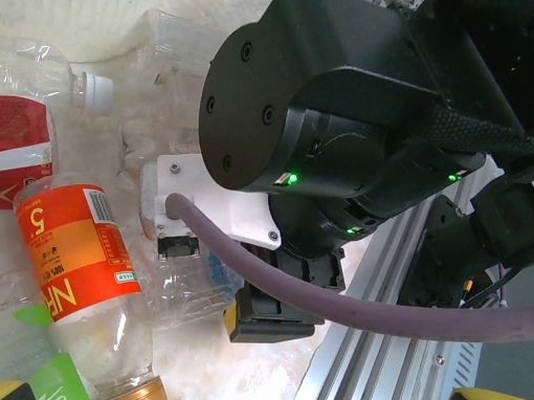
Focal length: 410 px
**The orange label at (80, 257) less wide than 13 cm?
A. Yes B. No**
A

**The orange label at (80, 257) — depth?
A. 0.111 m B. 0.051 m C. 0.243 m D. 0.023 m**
C

